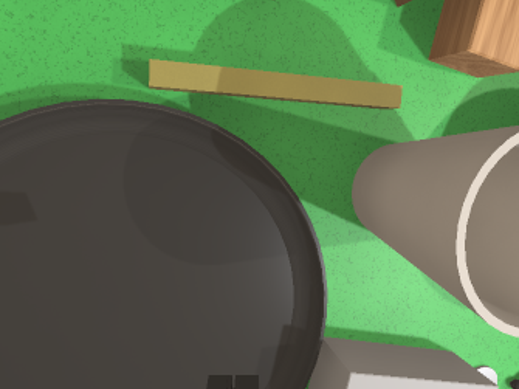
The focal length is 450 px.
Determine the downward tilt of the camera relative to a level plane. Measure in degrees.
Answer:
74
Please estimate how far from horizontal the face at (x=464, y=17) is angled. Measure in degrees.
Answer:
90
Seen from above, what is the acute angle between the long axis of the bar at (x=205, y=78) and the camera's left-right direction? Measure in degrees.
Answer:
4
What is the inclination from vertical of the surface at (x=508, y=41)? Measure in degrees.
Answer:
90
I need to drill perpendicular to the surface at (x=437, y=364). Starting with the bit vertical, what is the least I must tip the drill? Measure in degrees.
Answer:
90
